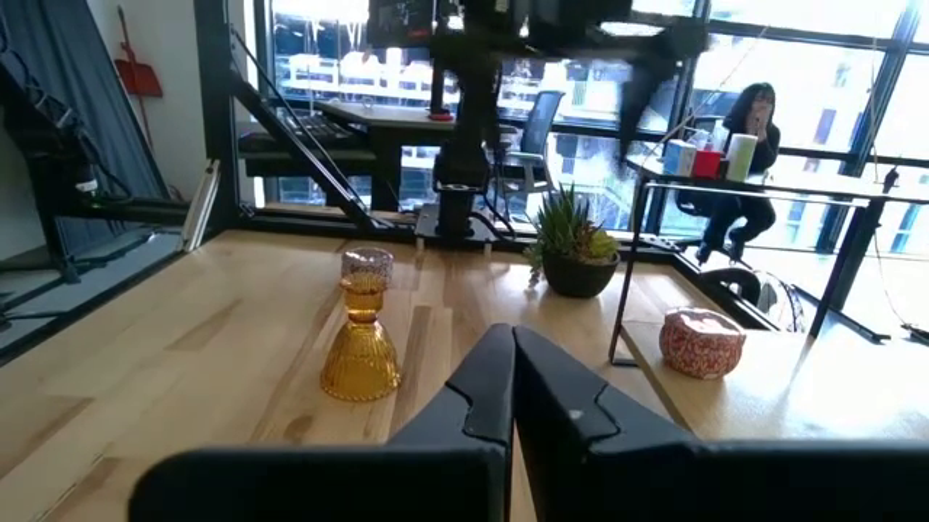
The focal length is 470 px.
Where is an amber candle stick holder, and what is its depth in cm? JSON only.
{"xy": [359, 377], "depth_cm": 38.3}
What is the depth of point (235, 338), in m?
0.45
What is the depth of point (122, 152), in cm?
249.8
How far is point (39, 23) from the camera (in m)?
1.98
